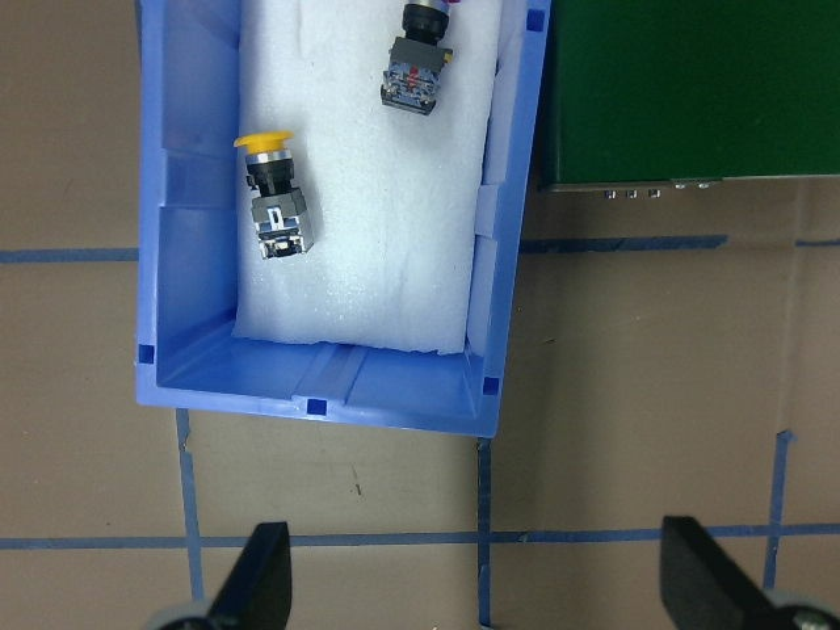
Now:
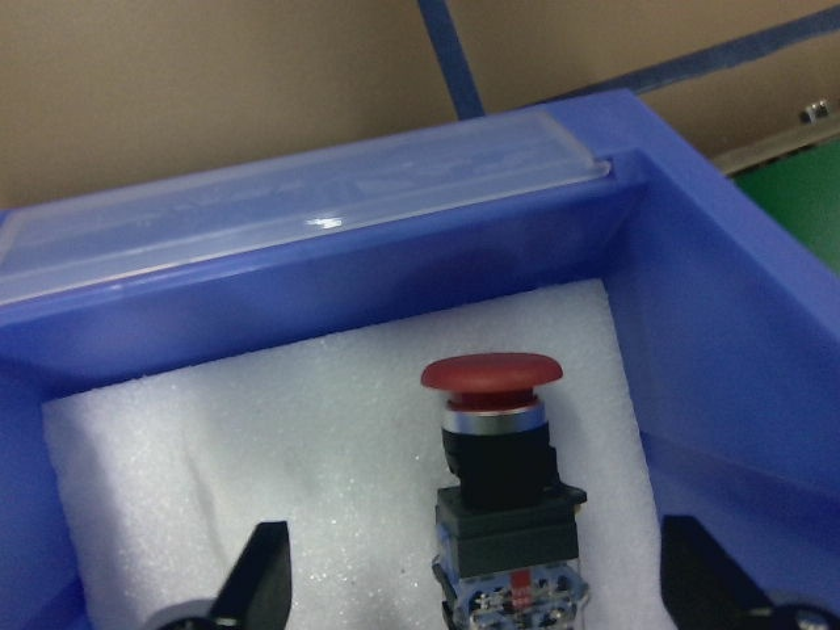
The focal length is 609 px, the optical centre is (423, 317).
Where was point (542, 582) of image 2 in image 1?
[422, 76]
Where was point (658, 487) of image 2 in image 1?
[495, 79]
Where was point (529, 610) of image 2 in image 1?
[413, 85]
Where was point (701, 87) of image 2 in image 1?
out of view
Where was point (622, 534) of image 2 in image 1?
[473, 99]
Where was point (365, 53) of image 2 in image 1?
out of view
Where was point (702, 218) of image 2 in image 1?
out of view
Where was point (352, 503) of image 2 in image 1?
[359, 39]
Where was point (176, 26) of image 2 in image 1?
out of view
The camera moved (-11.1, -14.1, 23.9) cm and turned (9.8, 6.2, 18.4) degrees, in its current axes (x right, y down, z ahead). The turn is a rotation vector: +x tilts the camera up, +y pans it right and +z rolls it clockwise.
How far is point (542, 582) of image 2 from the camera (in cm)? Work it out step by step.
Match in image 1: (422, 76)
Lens distortion: small
Without the rotation = (422, 76) rotated by (-9.8, -6.2, -18.4) degrees = (301, 208)
Parallax in y = 208 - 582 = -374 px
Pixels from centre = 208 - 317 = -109 px
Depth = (focal length * move down - pixels from centre * move ahead) / parallax = (609 * (-14.1) - (-109) * 23.9) / (-374) = (-8586.9 - (-2605.1)) / (-374) = -5981.8 / (-374) = 16.0 cm
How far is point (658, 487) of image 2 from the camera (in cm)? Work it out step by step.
Match in image 1: (495, 79)
Lens distortion: small
Without the rotation = (495, 79) rotated by (-9.8, -6.2, -18.4) degrees = (369, 192)
Parallax in y = 192 - 487 = -295 px
Pixels from centre = 192 - 317 = -125 px
Depth = (focal length * move down - pixels from centre * move ahead) / parallax = (609 * (-14.1) - (-125) * 23.9) / (-295) = (-8586.9 - (-2987.5)) / (-295) = -5599.4 / (-295) = 19.0 cm
